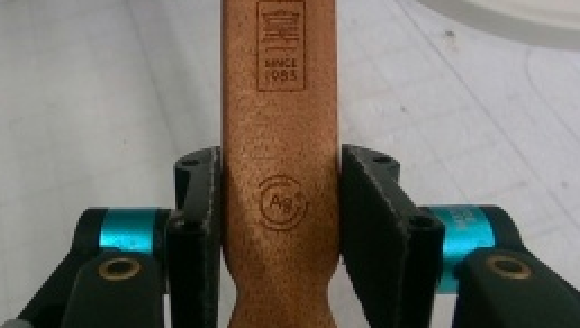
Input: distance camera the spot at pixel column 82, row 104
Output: 20.3cm
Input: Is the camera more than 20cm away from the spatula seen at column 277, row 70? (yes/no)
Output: no
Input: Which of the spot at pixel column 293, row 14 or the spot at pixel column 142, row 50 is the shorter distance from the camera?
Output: the spot at pixel column 293, row 14
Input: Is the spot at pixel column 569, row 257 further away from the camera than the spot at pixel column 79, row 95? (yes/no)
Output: no
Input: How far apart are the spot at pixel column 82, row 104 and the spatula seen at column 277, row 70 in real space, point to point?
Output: 14.0cm
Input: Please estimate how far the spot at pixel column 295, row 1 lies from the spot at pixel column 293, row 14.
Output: 0.3cm
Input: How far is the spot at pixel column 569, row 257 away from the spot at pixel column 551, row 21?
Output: 10.8cm
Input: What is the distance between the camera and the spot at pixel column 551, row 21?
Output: 22.8cm
